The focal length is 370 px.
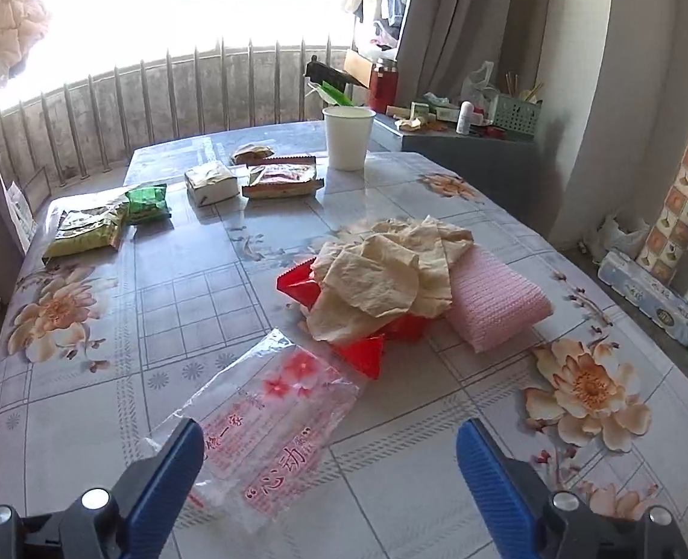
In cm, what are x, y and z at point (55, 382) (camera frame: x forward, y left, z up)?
(20.6, 21.5, -6.9)

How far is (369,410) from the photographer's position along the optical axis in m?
0.219

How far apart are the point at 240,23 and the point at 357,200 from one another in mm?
1842

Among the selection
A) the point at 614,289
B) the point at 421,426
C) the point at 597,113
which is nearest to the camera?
the point at 421,426

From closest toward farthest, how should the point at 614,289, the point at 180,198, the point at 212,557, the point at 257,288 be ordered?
the point at 212,557, the point at 257,288, the point at 180,198, the point at 614,289

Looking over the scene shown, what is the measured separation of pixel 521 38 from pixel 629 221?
3.008ft

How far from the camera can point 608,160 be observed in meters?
1.156

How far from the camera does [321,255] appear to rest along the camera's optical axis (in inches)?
10.67

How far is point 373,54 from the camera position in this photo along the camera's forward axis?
4.414 ft

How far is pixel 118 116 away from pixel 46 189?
0.568 metres

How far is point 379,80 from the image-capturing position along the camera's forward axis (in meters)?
1.070

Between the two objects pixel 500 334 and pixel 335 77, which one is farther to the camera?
pixel 335 77

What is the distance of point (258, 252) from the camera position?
344 mm

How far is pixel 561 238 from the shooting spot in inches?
52.49

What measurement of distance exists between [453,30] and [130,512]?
4.737ft

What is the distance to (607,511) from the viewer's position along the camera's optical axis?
6.24 inches

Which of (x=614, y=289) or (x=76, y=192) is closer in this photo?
(x=614, y=289)

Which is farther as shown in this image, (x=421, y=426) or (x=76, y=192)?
(x=76, y=192)

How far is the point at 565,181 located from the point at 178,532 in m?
1.459

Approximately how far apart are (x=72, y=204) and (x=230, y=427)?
472mm

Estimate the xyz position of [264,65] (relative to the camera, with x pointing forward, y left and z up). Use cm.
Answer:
(181.4, 42.5, 122.7)

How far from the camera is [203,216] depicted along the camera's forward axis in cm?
39.8

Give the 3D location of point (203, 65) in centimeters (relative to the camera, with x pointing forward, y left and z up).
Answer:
(168.2, 73.5, 120.0)
